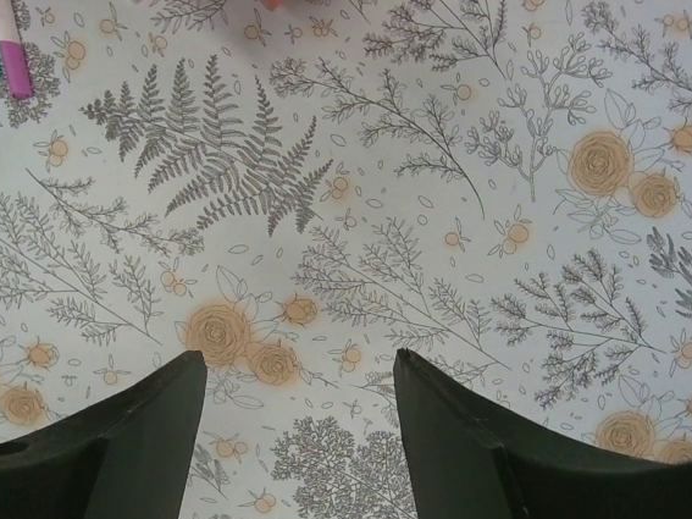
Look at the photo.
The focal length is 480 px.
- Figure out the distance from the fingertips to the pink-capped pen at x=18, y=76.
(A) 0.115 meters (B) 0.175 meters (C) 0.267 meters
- C
